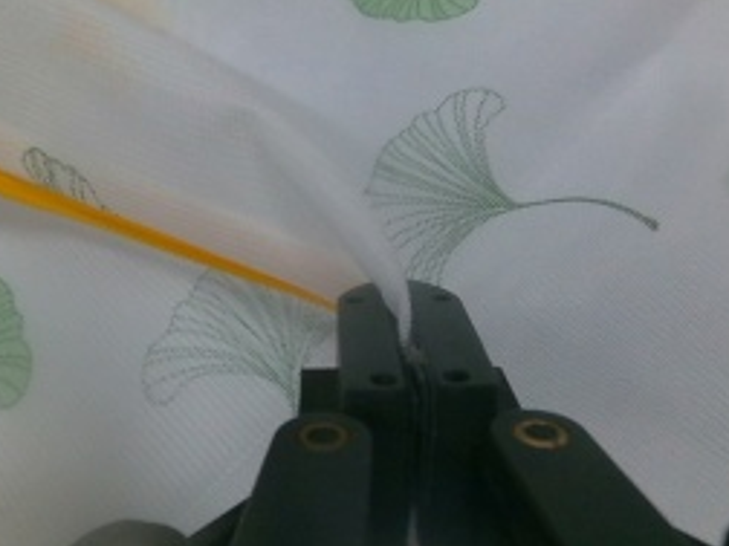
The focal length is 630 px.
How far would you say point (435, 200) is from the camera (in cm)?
14.2

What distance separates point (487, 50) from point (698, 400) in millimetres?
97

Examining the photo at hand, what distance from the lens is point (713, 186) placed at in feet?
0.46

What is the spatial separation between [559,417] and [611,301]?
0.06 meters

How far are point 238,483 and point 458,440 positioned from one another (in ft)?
0.18

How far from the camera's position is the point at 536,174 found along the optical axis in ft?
0.47

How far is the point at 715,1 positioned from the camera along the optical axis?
0.544ft

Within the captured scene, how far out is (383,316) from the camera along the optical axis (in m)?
0.10

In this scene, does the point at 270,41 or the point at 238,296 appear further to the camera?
the point at 270,41

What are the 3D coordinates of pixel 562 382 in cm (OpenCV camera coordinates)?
(3.7, 2.1, 12.0)

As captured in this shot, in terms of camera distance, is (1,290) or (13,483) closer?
(13,483)

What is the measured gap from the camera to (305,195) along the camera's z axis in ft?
0.36

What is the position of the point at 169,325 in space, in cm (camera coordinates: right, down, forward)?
(-4.1, 1.1, 13.1)

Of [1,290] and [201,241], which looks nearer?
[201,241]

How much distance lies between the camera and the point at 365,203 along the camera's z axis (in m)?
0.14

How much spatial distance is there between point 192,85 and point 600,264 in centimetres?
8.9

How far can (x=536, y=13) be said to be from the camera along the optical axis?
16.8 centimetres

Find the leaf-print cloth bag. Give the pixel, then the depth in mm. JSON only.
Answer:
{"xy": [620, 125], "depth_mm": 149}
